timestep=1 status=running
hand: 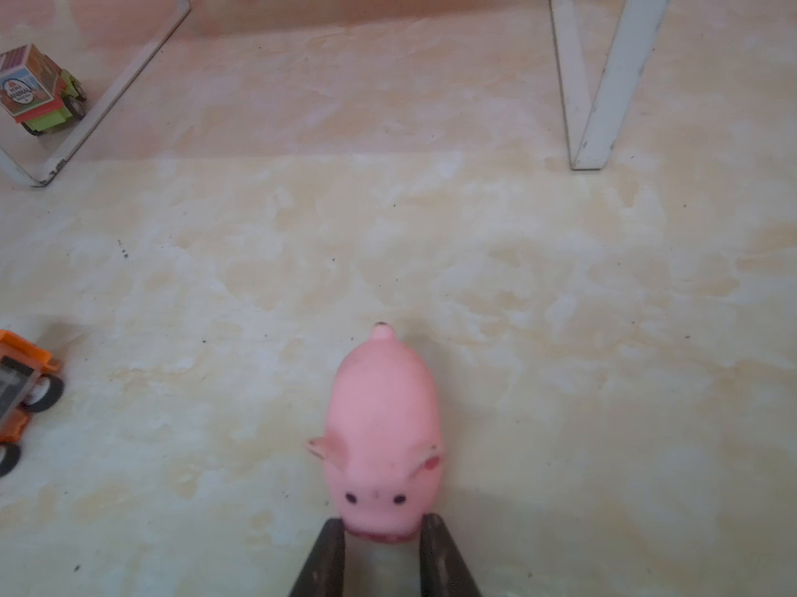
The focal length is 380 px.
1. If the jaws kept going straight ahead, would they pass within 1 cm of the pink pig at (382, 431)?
no
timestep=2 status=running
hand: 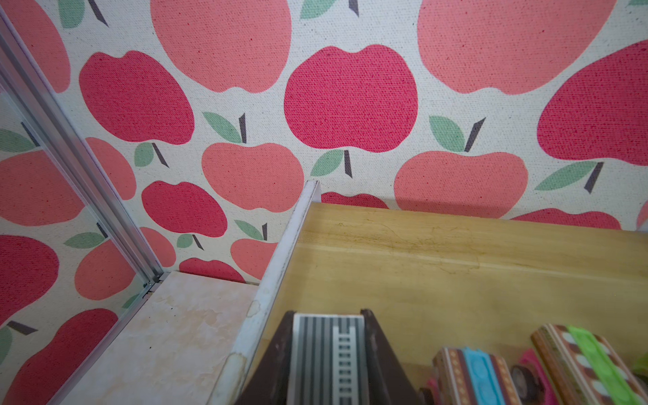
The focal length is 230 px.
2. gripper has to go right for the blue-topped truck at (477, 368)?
yes
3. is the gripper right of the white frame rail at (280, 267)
yes
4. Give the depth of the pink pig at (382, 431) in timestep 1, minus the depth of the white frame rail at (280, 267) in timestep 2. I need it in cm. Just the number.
-4.9
